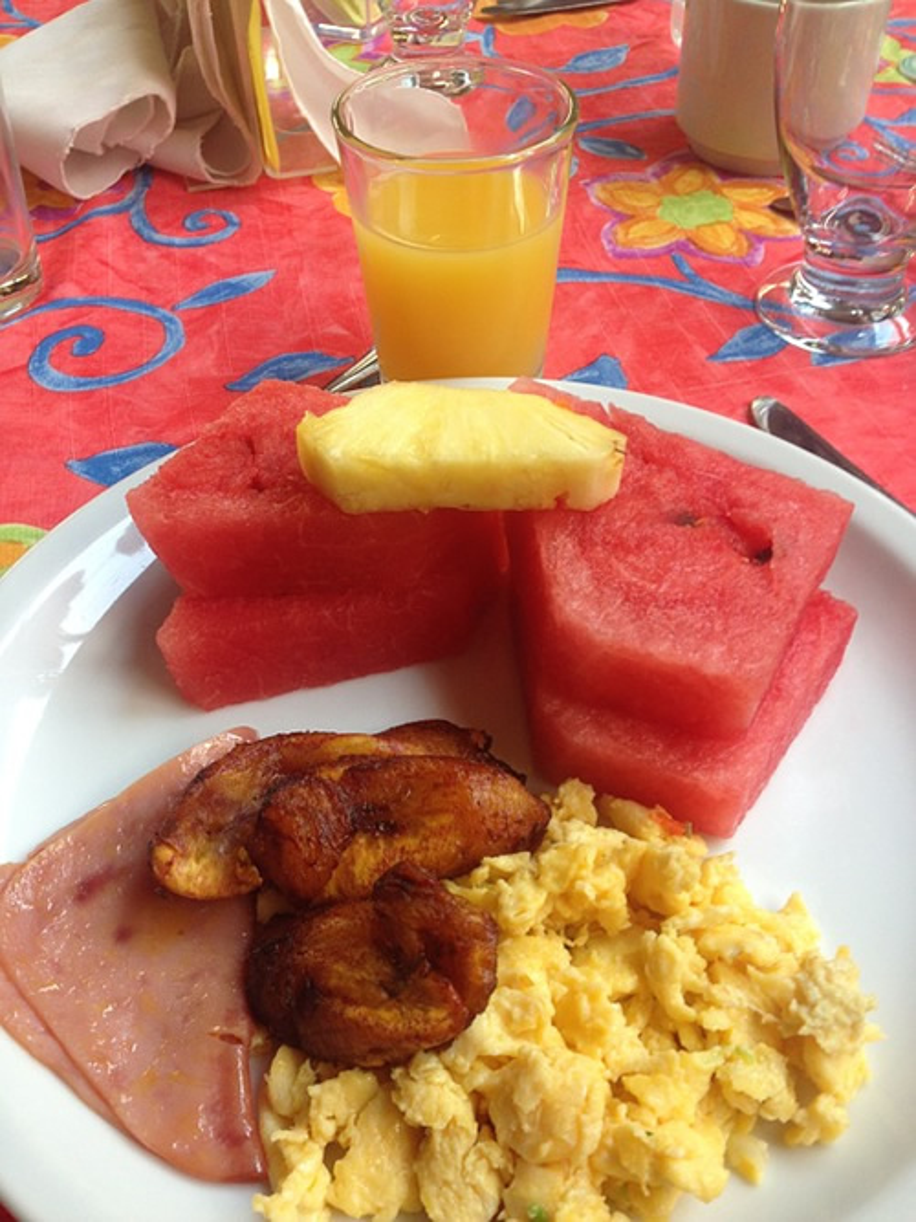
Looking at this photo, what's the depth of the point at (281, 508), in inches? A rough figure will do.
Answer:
17 inches or so.
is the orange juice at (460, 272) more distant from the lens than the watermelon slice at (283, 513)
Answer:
yes
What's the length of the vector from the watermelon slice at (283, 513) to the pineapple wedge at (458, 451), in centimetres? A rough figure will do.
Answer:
Somewhere around 5 centimetres.
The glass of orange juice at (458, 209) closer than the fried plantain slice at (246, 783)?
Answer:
no
